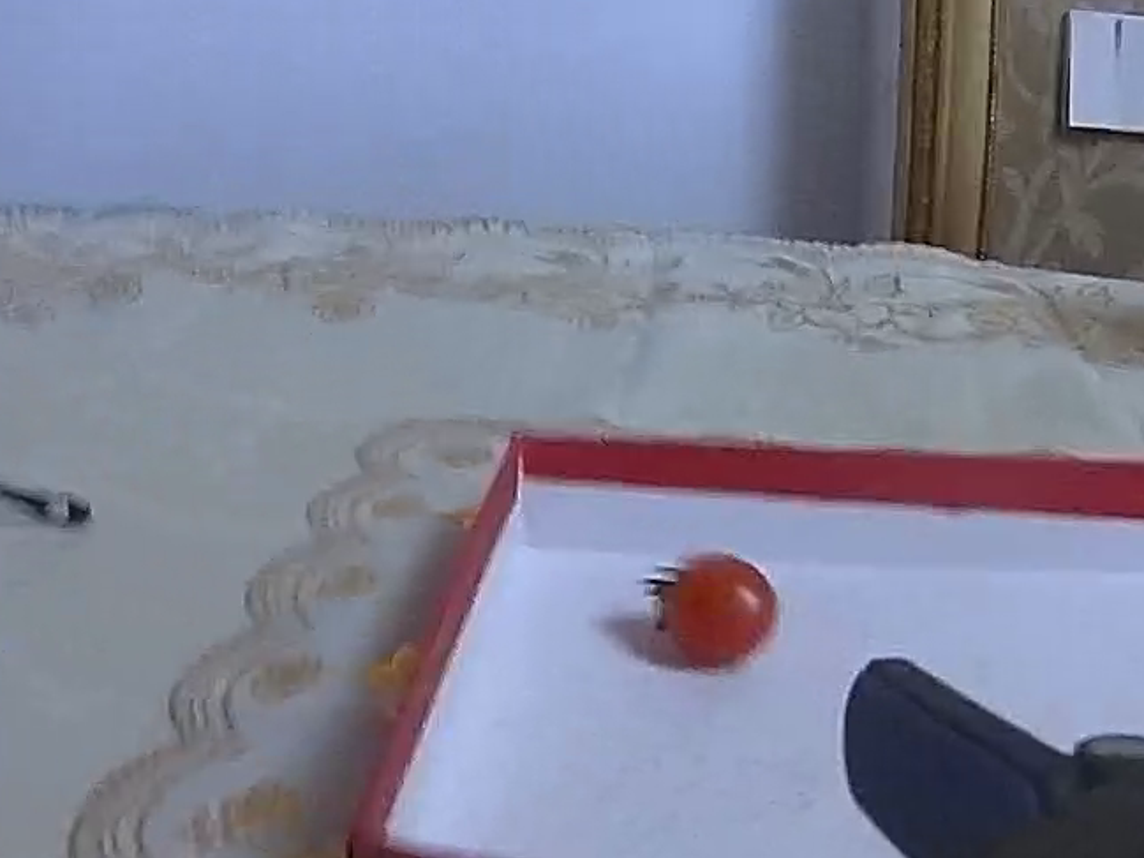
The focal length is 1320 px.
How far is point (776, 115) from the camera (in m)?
1.02
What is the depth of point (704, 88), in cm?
101.6
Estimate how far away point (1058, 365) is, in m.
0.53
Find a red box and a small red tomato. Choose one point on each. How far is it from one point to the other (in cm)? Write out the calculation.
Red box: at (624, 828), depth ~ 25.7 cm
Small red tomato: at (713, 605), depth ~ 31.5 cm
Offset across the image ~ 4.7 cm
Depth offset = 31.5 - 25.7 = 5.8 cm
Straight-line distance = sqrt(offset across the image**2 + depth offset**2) = sqrt(4.7**2 + 5.8**2) = 7.5 cm
